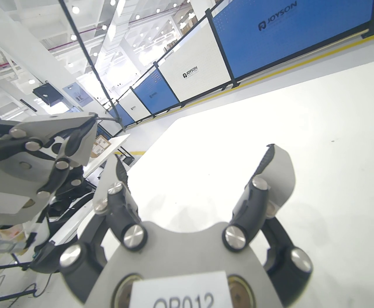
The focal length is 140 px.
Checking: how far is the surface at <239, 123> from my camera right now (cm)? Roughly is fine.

36 cm

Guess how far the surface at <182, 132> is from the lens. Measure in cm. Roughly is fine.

52 cm

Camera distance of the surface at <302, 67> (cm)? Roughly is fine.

160 cm

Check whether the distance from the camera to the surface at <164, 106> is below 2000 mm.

no

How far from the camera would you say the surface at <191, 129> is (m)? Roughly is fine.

0.49 m

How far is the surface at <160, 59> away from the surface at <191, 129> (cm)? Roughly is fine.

292 cm

